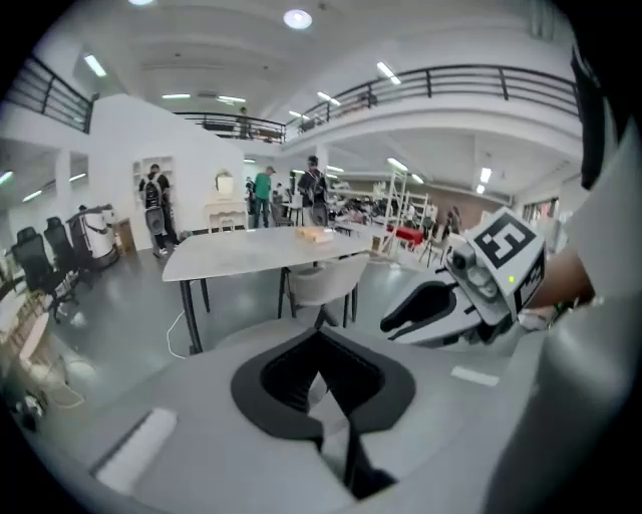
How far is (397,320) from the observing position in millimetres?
167

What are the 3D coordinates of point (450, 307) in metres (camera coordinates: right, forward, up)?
(0.146, 0.125, -0.058)

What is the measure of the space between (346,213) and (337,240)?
290.7cm

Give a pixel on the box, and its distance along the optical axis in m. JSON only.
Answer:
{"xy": [316, 233], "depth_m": 1.033}

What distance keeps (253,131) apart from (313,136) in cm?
243.7

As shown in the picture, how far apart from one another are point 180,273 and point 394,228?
142.32 inches

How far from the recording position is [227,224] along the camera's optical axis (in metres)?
3.399

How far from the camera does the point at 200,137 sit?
2.358 meters

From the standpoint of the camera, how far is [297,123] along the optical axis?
13.806 ft

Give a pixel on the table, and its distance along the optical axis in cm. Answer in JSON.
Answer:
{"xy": [241, 252], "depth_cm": 75.4}

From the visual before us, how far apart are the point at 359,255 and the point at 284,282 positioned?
502 mm

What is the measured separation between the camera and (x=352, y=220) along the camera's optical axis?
372.8 cm

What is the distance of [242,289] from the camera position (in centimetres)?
163.1

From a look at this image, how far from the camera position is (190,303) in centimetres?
57.8

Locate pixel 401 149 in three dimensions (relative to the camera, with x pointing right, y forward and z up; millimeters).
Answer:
(2382, 3334, 2910)

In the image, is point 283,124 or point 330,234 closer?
point 330,234

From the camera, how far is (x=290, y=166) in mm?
5408

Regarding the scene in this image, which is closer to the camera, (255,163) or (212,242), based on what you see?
(212,242)

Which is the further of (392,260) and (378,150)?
(378,150)
